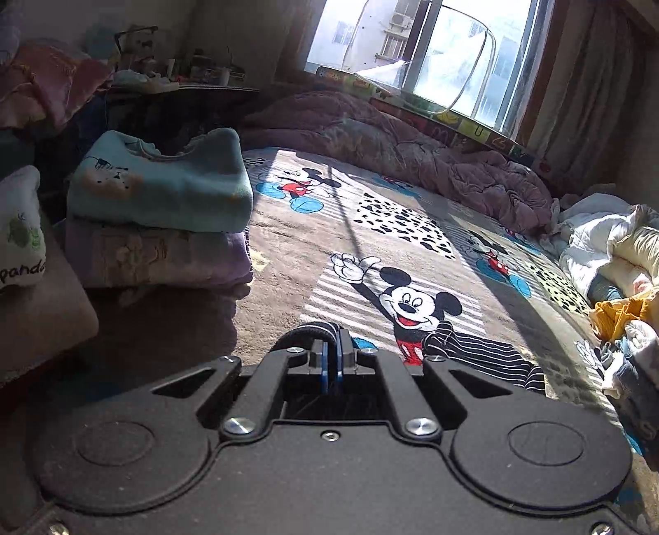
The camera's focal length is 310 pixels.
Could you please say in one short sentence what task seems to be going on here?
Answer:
Clothes appear to be getting folded and stacked on a bed.
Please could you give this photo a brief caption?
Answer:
Laundry on a sunlit cartoon-print bed
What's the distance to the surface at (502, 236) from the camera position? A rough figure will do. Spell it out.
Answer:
one hundred twelve centimetres
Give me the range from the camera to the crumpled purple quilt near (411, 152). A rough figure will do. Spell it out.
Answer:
one hundred forty-one centimetres
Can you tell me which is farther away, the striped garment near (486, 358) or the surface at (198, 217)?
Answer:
the striped garment near (486, 358)
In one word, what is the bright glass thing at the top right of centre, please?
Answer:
Window
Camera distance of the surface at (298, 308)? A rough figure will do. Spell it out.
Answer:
forty-one centimetres
